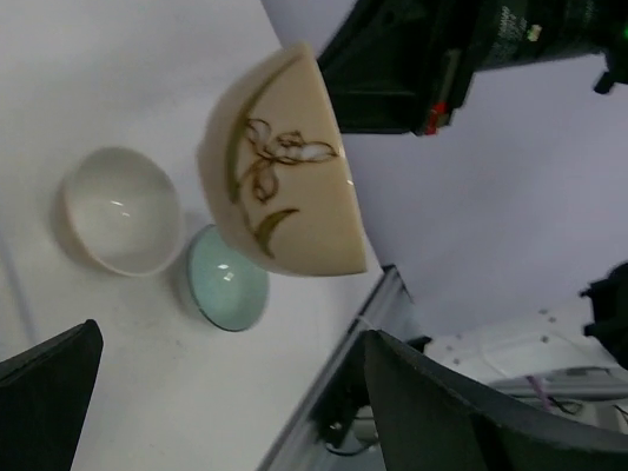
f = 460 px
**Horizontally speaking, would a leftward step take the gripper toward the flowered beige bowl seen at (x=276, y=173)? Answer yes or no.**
No.

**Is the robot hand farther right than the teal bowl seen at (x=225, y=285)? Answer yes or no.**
Yes.

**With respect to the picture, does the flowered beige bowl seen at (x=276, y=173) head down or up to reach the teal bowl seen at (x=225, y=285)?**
Down.

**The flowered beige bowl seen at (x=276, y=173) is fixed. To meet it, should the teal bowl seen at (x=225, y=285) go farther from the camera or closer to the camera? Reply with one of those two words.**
Closer.

